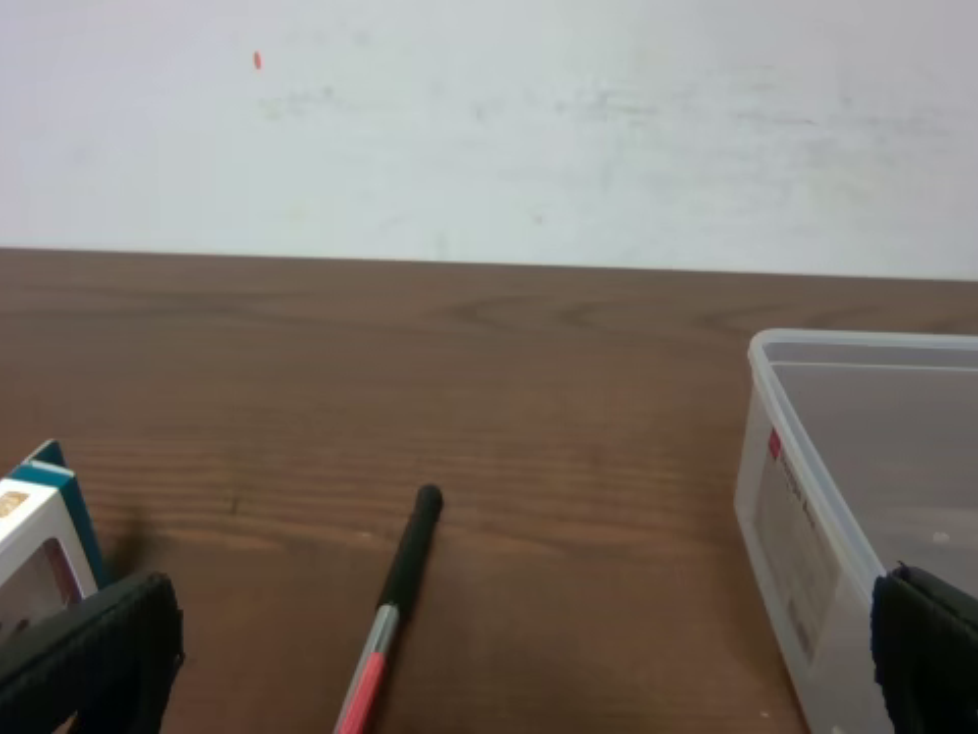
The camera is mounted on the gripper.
[INFO] measured fingertip distance to the box at (974, 457): 0.359m
